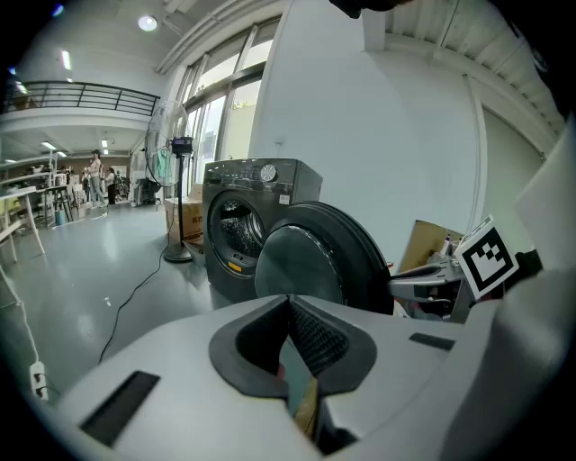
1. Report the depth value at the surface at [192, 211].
about 141.7 cm
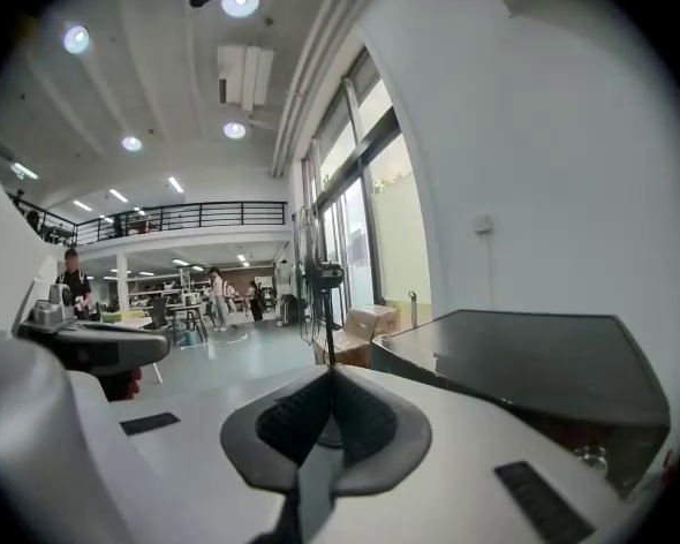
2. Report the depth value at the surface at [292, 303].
about 443.2 cm
